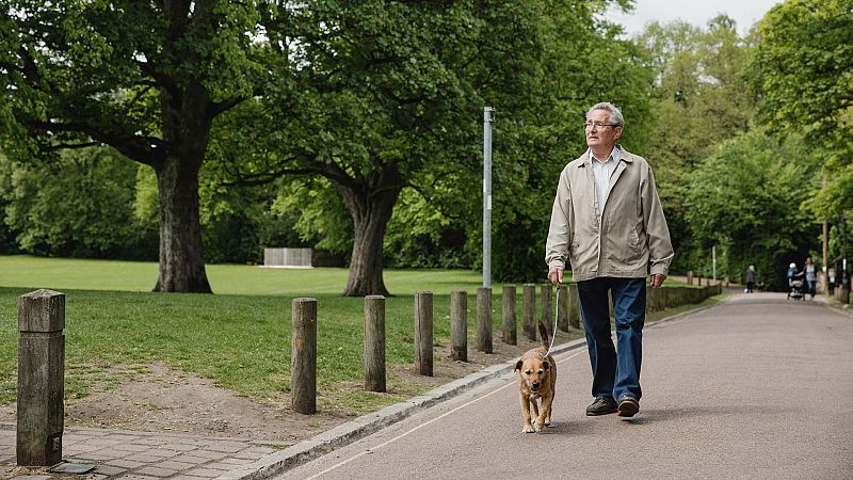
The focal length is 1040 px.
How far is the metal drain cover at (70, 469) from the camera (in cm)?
587.9
